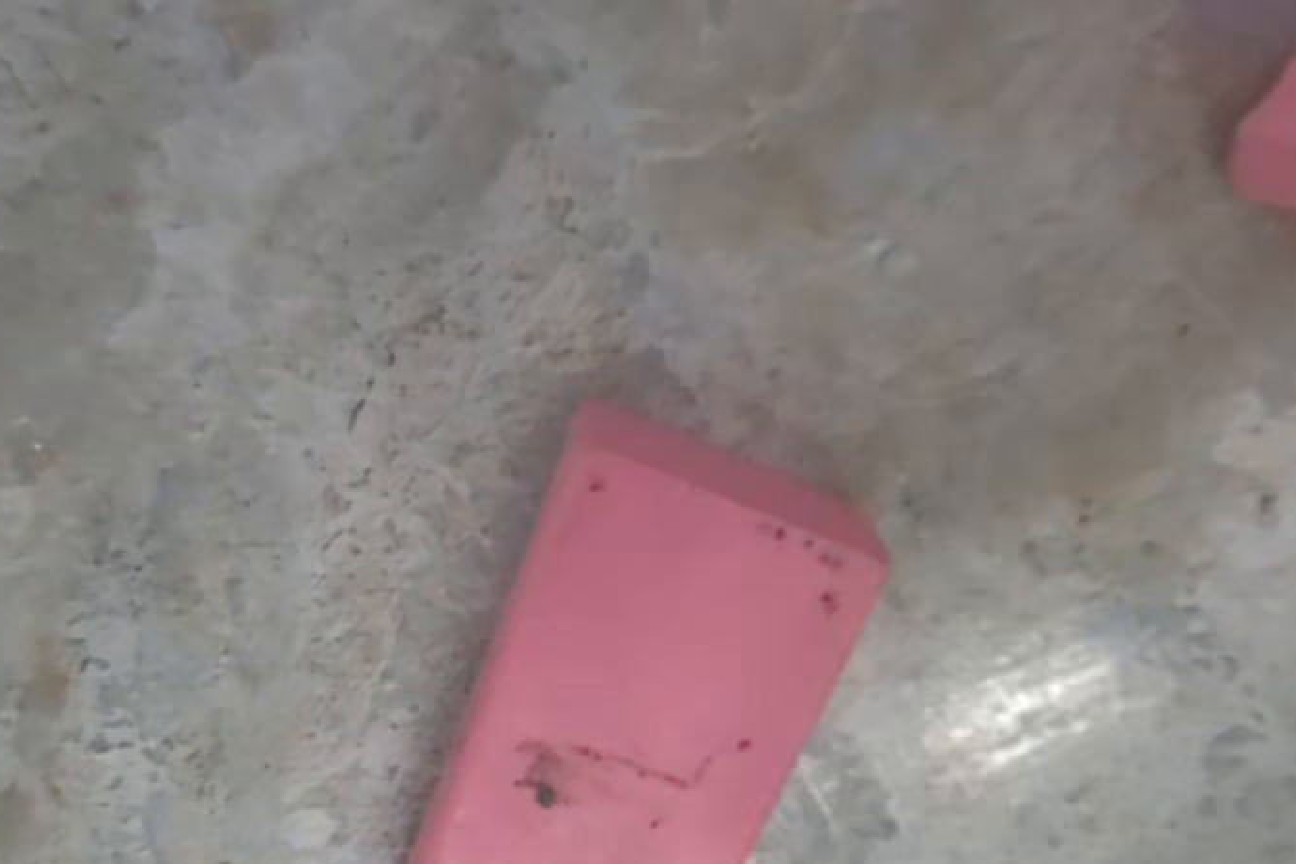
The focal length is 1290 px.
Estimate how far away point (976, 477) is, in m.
0.127
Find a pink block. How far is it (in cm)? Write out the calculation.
Location: (703, 578)
Endpoints: (473, 702), (767, 821)
Size in pixels = √((767 − 473)² + (821 − 702)²) = 317 px
Actual size ≈ 3.0 cm
Distance = focal length × actual size ÷ size in pixels = 1290 × 3.0 ÷ 317 = 12.2 cm
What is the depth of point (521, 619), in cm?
12.1
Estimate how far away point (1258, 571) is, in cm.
12.7
